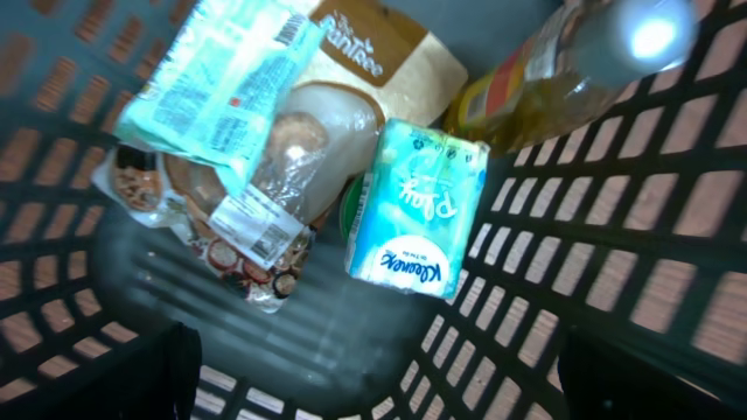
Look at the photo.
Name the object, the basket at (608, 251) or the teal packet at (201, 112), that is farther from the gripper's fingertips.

teal packet

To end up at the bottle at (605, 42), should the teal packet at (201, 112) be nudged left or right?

right

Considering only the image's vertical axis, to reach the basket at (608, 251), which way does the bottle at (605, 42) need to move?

down

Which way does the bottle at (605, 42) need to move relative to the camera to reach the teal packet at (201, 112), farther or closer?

farther

